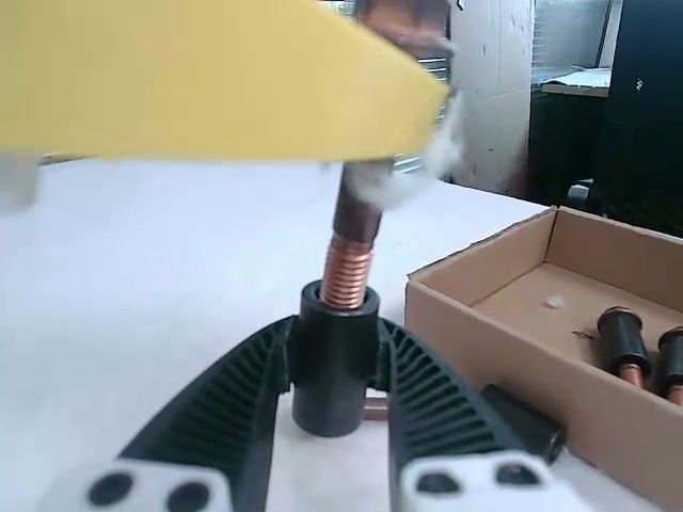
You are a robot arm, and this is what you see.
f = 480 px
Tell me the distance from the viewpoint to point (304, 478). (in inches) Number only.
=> 7.7
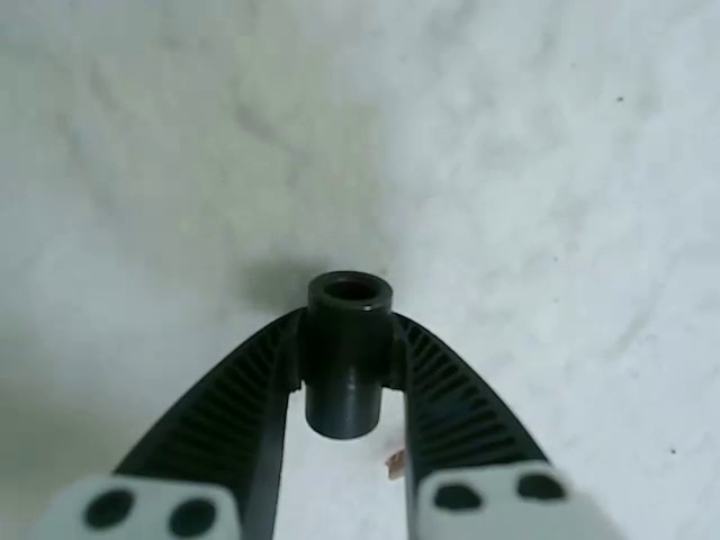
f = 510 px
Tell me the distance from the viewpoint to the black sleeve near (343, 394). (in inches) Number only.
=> 4.7
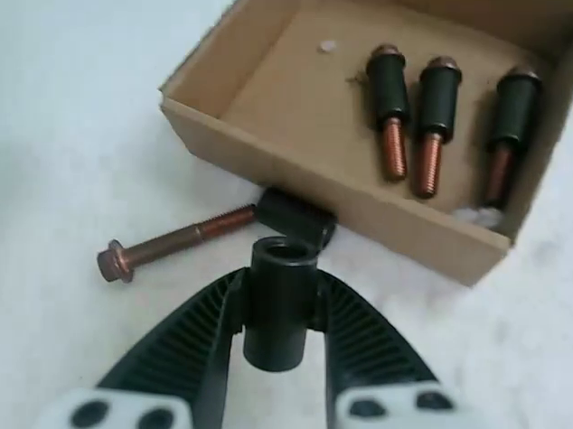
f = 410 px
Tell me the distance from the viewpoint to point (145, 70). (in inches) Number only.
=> 10.9
